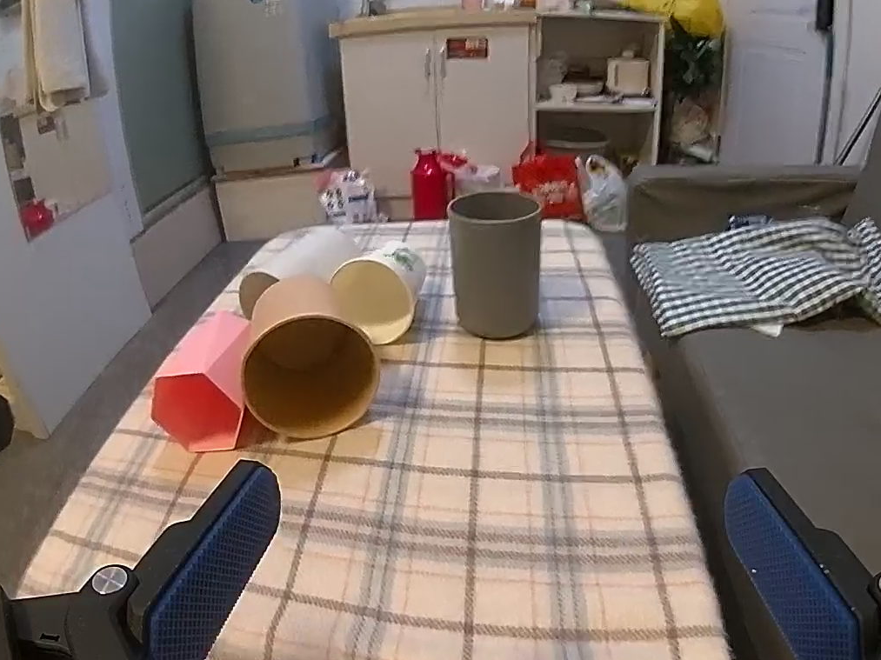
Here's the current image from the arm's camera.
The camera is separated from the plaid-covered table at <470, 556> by 25 cm.
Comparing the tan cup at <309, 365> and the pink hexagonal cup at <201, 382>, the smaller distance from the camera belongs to the pink hexagonal cup.
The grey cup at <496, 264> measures 7 cm across.
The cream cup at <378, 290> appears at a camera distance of 41 cm.
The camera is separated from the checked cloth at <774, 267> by 87 cm.
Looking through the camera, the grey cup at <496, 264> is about 39 cm away.
